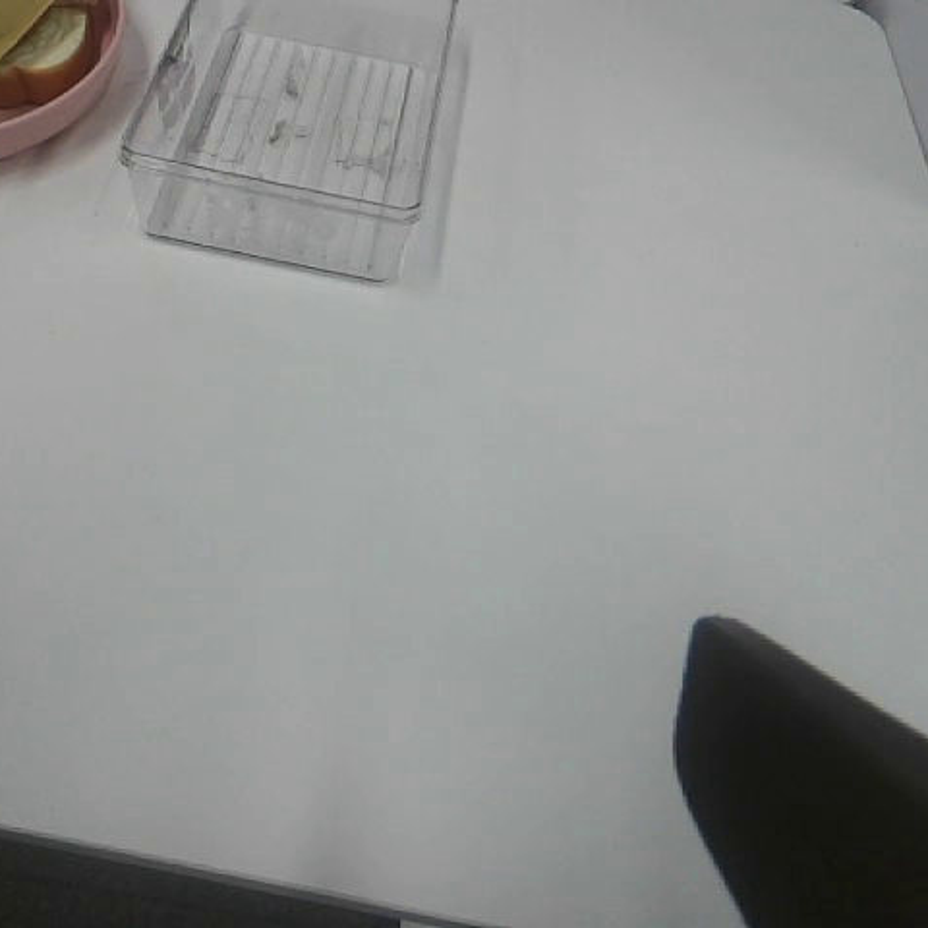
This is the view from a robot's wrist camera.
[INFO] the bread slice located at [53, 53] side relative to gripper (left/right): Left
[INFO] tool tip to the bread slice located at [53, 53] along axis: 0.415 meters
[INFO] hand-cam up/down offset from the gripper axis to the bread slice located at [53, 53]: Up: 0.074 meters
